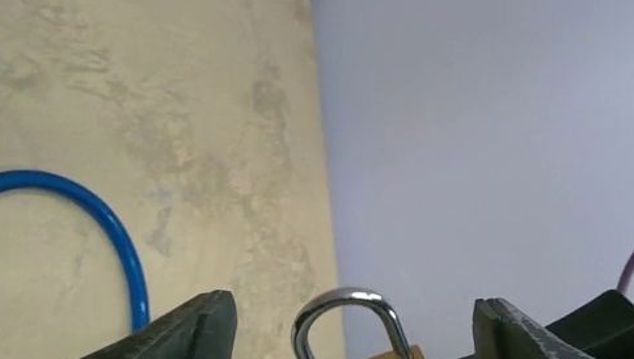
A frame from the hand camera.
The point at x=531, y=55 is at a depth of 74.1 cm.
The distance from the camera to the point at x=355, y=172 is 83.9 cm.
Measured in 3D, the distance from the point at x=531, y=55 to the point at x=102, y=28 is 53.5 cm.
